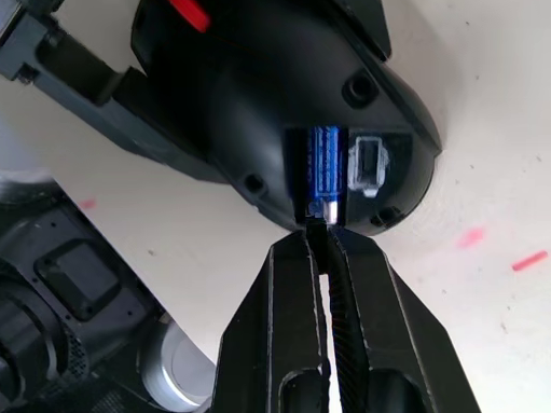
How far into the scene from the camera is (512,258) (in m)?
0.143

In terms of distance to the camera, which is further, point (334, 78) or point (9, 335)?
point (9, 335)

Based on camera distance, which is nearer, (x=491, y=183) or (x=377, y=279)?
(x=377, y=279)

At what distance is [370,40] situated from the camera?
11.8cm

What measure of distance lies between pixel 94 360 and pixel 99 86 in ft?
0.878

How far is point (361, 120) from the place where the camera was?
0.368 feet

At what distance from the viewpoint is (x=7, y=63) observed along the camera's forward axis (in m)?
0.104

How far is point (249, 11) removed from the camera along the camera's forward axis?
0.112 meters

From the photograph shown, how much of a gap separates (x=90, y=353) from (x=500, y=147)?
30.8 centimetres

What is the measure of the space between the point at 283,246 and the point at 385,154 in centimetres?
4.8

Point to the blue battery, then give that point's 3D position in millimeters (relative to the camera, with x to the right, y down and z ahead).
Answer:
(328,165), at (15, -12, 123)

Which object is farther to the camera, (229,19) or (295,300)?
(229,19)

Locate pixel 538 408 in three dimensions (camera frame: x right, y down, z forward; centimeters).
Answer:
(10.2, 7.8, 16.2)

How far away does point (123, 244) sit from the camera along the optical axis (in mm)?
186

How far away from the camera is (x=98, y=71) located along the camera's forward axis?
12.2 cm

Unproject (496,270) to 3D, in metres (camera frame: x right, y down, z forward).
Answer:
(0.077, 0.022, 0.147)

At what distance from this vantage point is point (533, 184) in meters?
0.133

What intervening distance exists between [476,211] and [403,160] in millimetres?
39
